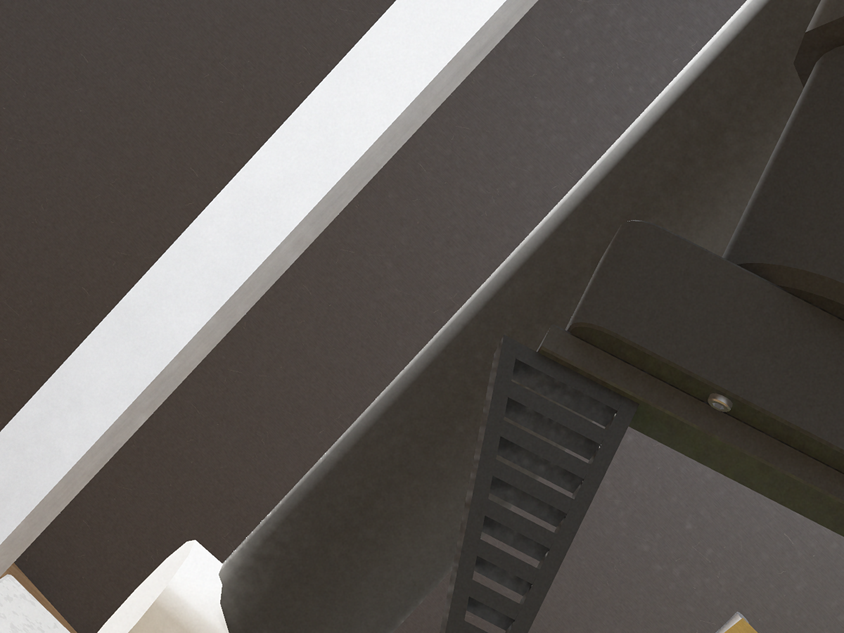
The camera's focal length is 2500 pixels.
the depth at point (50, 226)?
A: 7.00 m
B: 3.28 m
C: 1.53 m
D: 0.72 m
B

Of point (475, 143) and point (770, 302), which is a longer way from the camera?
A: point (770, 302)
B: point (475, 143)
B

At what distance from the camera does point (285, 482) appear?
A: 3.19 m
B: 6.57 m
A

